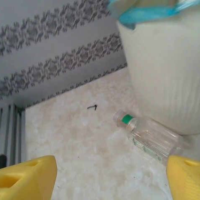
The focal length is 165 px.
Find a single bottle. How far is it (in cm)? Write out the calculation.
Location: (152, 139)
Edge pixels: (116, 112), (177, 154)
Span in the image = √((177 - 116)² + (154 - 112)²) = 74 px
True span ≈ 16.0 cm
Distance from the camera = focal length · true span / span in the image = 165 · 16.0 / 74 = 35.7 cm
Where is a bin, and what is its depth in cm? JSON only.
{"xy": [186, 75], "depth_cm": 23.9}
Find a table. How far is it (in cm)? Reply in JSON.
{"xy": [81, 141], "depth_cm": 41.7}
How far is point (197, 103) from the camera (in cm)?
28.2
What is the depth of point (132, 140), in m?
0.355
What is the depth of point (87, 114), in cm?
47.9
